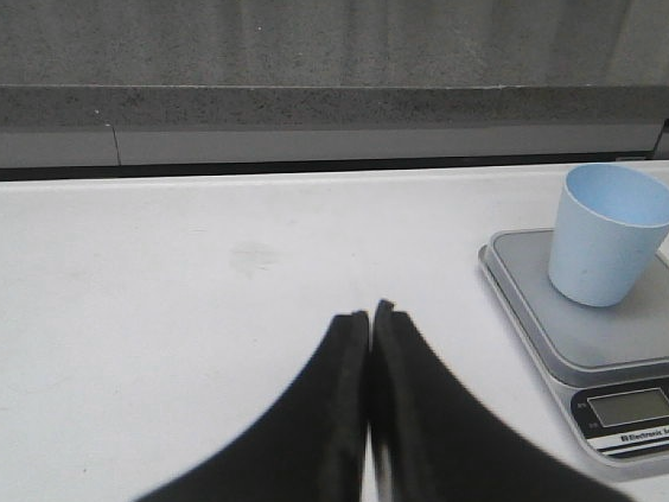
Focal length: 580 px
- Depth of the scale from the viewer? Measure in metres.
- Approximately 0.398 meters.
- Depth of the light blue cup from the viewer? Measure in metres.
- Approximately 0.377 meters.
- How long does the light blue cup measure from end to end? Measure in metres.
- Approximately 0.100 meters.
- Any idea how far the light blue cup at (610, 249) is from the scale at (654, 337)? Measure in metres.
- Approximately 0.075 meters.
